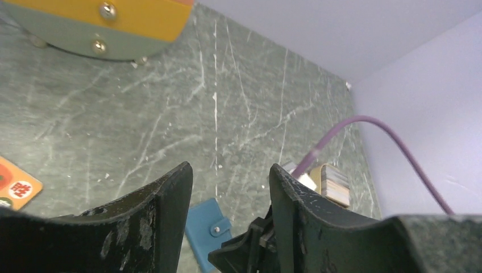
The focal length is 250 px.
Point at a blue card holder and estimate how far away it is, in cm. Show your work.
Pixel: (208, 226)
Edge pixels: (190, 244), (230, 226)
Size in pixels = √((230 - 190)² + (244 - 226)²) = 44 px
Actual size ≈ 8.1 cm
Distance = focal length · actual size / size in pixels = 250 · 8.1 / 44 = 46.0 cm
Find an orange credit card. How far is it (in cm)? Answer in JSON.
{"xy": [20, 187], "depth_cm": 30.6}
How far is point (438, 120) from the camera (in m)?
0.742
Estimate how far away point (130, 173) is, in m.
0.395
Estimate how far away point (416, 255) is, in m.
0.032
